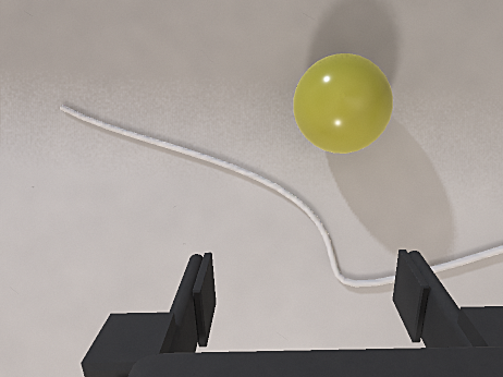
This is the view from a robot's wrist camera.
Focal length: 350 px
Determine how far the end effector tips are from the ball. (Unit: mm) From the fingertips, the distance to the ball comes to 121 mm.
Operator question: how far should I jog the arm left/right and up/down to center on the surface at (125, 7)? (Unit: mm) To center the surface at (125, 7) on the tool axis, the gripper moves 137 mm left and 103 mm up.
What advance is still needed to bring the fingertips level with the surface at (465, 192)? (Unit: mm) Ignoring sideways offset, the surface at (465, 192) is ahead of the fingertips along the tool axis by 137 mm.
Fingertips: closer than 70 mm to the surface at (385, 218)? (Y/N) N
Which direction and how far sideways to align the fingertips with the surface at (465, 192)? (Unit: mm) With respect to the gripper tips, the lateral displacement of the surface at (465, 192) is 131 mm right.
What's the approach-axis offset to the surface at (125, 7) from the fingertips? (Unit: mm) In the pointing direction, the distance still to close between the jaws and the surface at (125, 7) is 237 mm.
